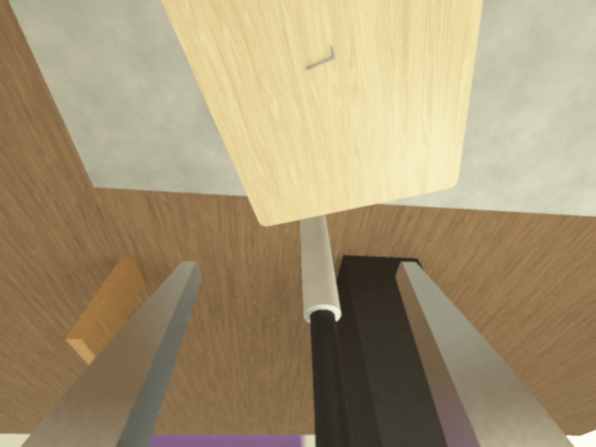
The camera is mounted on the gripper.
The point at (115, 257) or the hex key at (323, 61): which one is farther away from the camera?
The point at (115, 257)
The point at (338, 346) or the point at (254, 76): which one is farther away from the camera?
The point at (338, 346)
The point at (66, 165) or the point at (569, 159): which one is farther away from the camera?
The point at (66, 165)
The point at (51, 1) or the point at (473, 165): which one is farther away from the camera?
The point at (473, 165)
For the log: distance between the point at (569, 159) and the hex key at (323, 61)? [cm] No need to be exact. Write numbers in words.
Forty-two centimetres
